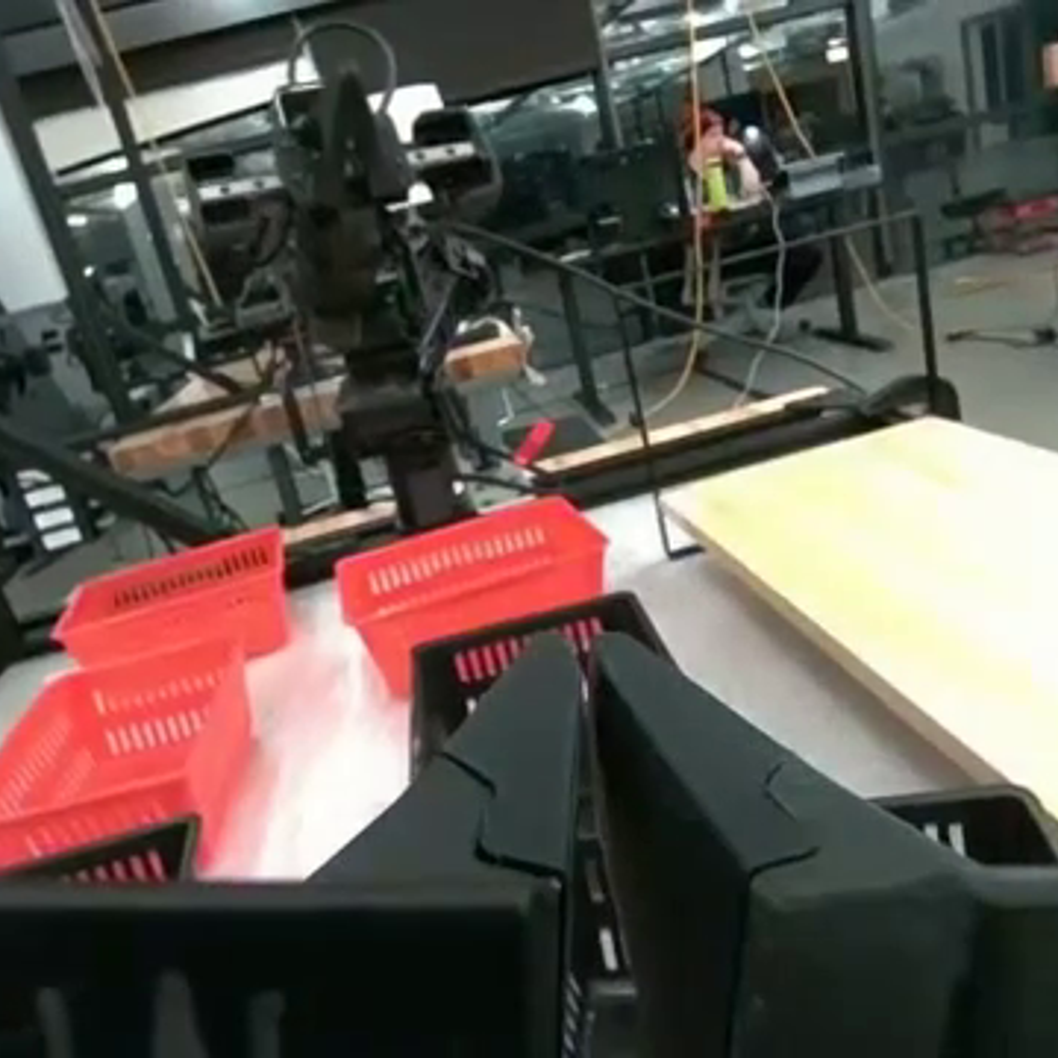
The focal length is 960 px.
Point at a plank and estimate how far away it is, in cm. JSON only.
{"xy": [903, 533], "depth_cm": 48.3}
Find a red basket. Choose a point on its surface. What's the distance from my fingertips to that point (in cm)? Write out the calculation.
Where the fingertips would meet: pixel (606, 688), depth ≈ 10.9 cm
Red basket: pixel (445, 603), depth ≈ 53.0 cm
Ahead = object depth - fingertip depth = 53.0 - 10.9 = 42.1 cm
Right of the fingertips ≈ -4.8 cm
Down from the fingertips ≈ 2.5 cm
Distance = √(ahead² + right² + down²) = √(42.1² + (-4.8)² + 2.5²) = 42.4 cm
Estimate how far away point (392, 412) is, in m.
0.705
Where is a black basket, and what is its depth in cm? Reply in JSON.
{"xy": [459, 662], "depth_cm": 45.7}
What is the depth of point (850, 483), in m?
0.567
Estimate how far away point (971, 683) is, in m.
0.351
